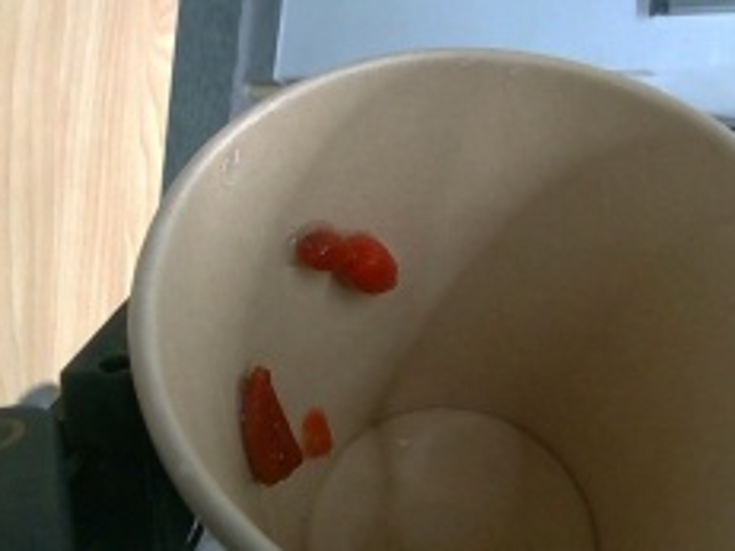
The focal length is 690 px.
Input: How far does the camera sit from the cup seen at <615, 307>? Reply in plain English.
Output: It's roughly 10.9 cm from the lens.
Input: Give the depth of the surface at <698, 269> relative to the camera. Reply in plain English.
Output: The camera is 9.0 cm from the surface at <698, 269>.
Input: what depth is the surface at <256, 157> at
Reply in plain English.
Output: Close to 8.6 cm.
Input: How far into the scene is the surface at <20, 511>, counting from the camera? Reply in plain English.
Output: 5.8 cm, roughly.
